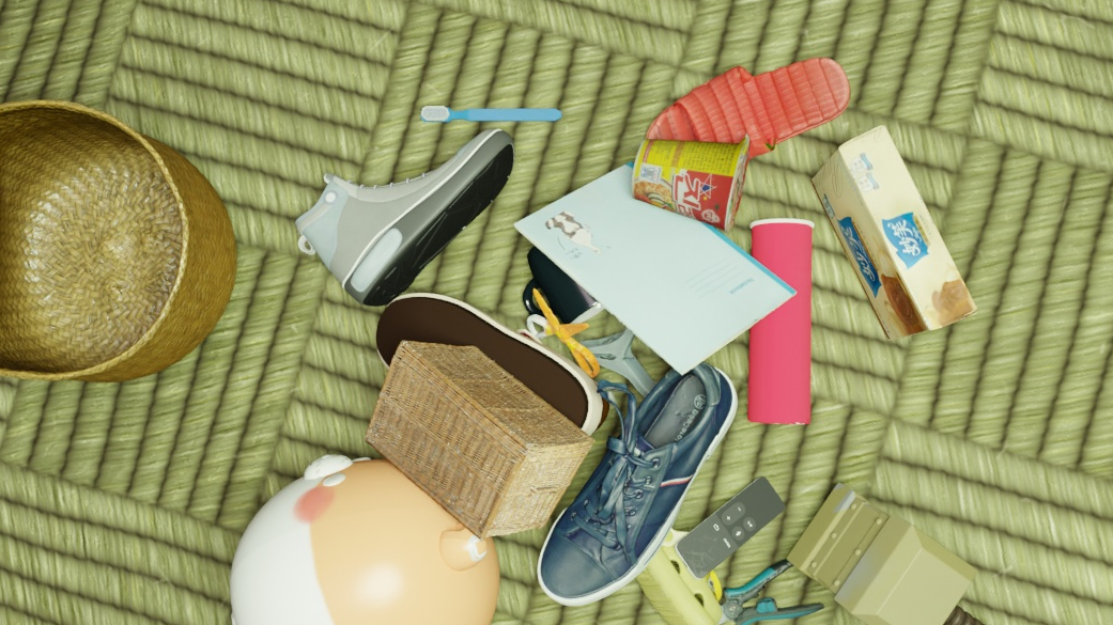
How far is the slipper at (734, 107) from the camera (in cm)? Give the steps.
Edge pixels: (675, 140), (834, 60)
True size across the line of sight: about 20.0 cm
Apparent size = sqrt((834 - 675)^2 + (140 - 60)^2) = 178 px
Focal length: about 980 px
Depth = focal length * true size / apparent size = 980 * 20.0 / 178 = 110.1 cm
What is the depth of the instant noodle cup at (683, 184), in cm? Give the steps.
Edge pixels: (632, 182), (744, 182)
True size across the line of sight: about 12.0 cm
Apparent size = 744 - 632 = 112 px
Depth = focal length * true size / apparent size = 980 * 12.0 / 112 = 105.0 cm
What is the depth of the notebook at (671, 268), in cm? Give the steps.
Edge pixels: (569, 193), (735, 339)
True size across the line of sight: about 23.5 cm
Apparent size = sqrt((735 - 569)^2 + (339 - 193)^2) = 221 px
Depth = focal length * true size / apparent size = 980 * 23.5 / 221 = 104.2 cm
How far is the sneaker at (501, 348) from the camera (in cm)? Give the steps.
Edge pixels: (377, 322), (601, 398)
True size across the line of sight: about 26.5 cm
Apparent size = sqrt((601 - 377)^2 + (398 - 322)^2) = 237 px
Depth = focal length * true size / apparent size = 980 * 26.5 / 237 = 109.6 cm
